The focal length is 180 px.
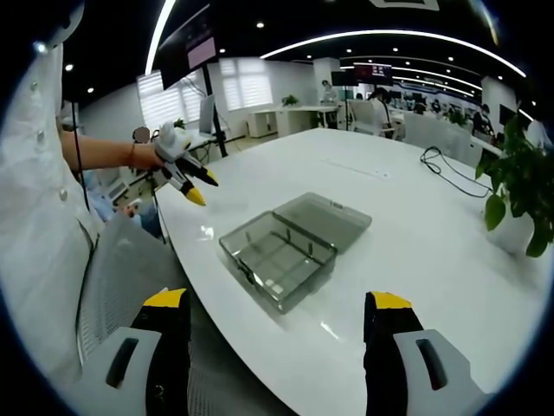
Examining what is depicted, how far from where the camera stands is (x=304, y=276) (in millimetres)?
269

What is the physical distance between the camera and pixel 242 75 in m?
4.323

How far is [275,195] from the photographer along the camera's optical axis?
1.627 feet

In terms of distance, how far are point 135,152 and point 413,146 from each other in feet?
3.974

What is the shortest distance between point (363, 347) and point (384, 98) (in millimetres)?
2370

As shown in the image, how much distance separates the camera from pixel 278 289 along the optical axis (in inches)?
10.14

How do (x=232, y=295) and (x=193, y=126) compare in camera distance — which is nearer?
(x=232, y=295)

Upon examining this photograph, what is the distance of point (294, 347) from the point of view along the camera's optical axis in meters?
0.181

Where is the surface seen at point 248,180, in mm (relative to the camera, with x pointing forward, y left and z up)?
(601, 99, 104)

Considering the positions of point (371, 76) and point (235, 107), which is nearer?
point (371, 76)

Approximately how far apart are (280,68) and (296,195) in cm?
643.9

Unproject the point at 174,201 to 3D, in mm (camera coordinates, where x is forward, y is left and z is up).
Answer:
(561, 356, 36)

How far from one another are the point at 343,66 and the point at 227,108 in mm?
4078

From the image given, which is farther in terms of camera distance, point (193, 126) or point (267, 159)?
point (193, 126)

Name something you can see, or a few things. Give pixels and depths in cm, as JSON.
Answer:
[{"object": "hanging screen", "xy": [373, 71], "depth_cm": 177.7}]

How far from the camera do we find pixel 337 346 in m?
0.172

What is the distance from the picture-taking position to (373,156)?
0.670 m

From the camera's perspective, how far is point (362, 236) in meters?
0.323
